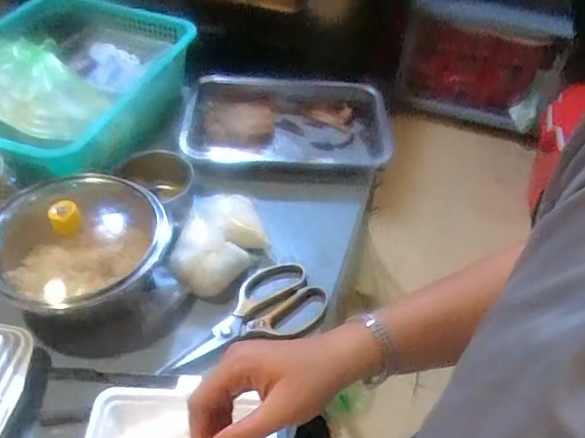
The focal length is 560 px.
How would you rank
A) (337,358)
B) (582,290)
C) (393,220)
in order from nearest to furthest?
(582,290) → (337,358) → (393,220)

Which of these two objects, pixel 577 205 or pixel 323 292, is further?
pixel 323 292

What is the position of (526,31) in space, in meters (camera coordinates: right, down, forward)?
(0.957, -0.768, 2.286)

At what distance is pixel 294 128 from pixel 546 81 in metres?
1.87

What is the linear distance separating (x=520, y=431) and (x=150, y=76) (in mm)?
766

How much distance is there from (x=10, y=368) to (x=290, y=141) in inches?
20.63

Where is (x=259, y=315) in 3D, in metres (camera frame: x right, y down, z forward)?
(-0.038, 0.113, 0.656)

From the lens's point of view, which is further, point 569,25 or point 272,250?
point 569,25

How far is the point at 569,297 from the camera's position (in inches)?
9.96

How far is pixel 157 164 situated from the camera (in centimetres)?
81.6

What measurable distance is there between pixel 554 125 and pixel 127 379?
177.8 cm

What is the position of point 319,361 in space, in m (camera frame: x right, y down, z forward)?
(0.020, 0.105, 0.410)

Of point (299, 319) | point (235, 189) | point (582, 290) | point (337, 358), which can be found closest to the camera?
point (582, 290)

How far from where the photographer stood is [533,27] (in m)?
2.26

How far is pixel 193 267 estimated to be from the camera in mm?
651

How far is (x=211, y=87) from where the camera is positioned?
35.43 inches

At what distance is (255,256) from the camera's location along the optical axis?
2.305 feet

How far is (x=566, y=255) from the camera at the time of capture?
0.27 m

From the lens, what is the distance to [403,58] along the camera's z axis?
2368 millimetres

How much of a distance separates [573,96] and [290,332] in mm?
1678

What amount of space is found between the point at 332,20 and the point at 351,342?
155.8cm

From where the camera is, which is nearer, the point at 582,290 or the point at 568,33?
the point at 582,290

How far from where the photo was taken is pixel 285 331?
642mm
